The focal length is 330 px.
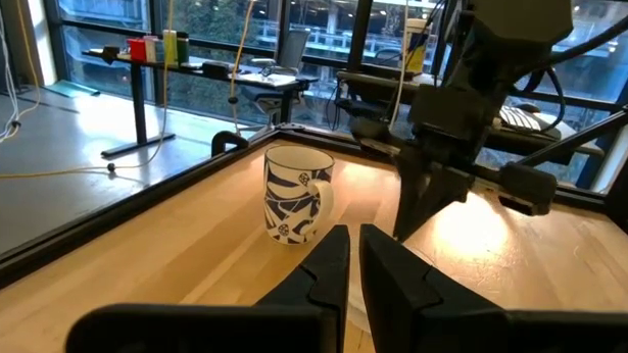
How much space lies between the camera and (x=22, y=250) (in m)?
0.315

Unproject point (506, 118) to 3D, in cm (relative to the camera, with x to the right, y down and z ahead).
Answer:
(61.1, -18.3, 104.1)

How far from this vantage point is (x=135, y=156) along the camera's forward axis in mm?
2408

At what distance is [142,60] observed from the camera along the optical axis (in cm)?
204.1

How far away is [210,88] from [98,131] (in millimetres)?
1058

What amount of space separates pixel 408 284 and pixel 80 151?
9.403ft

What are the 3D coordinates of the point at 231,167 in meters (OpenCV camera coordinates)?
(-0.154, -0.016, 0.617)

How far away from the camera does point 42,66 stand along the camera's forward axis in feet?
11.437

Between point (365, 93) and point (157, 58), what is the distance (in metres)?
1.600

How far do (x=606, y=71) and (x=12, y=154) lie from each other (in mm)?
4370

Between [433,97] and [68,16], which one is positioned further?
[68,16]

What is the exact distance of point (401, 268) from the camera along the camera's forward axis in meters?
0.072

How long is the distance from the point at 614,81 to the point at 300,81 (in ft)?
8.226

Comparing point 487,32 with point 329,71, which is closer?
point 487,32

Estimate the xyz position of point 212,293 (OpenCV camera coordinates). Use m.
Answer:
(-0.099, 0.114, 0.320)

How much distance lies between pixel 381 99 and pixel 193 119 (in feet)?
9.032

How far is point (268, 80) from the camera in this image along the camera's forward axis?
6.507 ft

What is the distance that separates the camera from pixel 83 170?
212.4 cm

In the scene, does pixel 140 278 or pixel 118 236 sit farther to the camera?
pixel 118 236

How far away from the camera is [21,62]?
3349 millimetres

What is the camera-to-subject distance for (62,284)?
30.3 cm

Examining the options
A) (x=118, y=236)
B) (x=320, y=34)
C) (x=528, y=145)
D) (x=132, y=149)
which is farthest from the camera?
(x=320, y=34)

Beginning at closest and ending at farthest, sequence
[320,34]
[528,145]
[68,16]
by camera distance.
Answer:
[528,145] < [320,34] < [68,16]
